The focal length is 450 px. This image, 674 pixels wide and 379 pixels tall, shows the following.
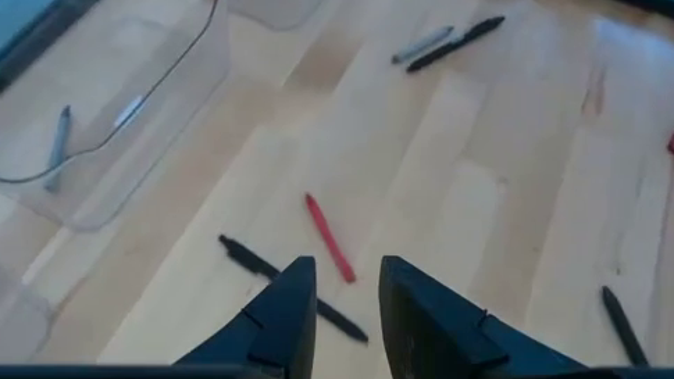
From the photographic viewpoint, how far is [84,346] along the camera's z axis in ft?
1.06

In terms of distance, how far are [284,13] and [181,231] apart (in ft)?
0.92

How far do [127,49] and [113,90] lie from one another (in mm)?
56

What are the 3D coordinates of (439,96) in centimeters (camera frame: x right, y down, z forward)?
(10.4, -9.5, 47.4)

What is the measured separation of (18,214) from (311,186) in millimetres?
256

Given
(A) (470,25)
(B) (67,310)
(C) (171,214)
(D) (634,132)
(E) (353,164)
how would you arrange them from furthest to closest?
(A) (470,25)
(D) (634,132)
(E) (353,164)
(C) (171,214)
(B) (67,310)

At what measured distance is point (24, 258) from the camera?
0.35m

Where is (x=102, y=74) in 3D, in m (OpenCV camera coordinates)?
(-0.240, -0.118, 0.447)

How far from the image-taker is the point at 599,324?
1.230 ft

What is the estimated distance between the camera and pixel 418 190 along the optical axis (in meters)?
0.42

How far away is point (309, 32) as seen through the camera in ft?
1.64

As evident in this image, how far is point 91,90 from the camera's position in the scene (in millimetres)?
436

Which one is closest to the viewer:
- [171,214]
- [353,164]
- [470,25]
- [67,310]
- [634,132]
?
[67,310]

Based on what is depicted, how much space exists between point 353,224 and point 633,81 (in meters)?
0.36

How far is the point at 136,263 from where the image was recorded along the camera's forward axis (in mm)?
359

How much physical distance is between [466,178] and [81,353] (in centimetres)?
35.7

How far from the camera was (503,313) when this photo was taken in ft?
1.22

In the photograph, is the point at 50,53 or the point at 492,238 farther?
the point at 50,53

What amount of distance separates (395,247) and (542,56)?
0.29 meters

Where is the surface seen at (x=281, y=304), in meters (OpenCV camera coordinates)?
(-0.010, 0.020, 0.078)

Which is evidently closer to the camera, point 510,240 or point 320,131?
point 510,240

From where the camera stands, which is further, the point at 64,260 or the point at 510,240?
the point at 510,240

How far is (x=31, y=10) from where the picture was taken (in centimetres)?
46.2
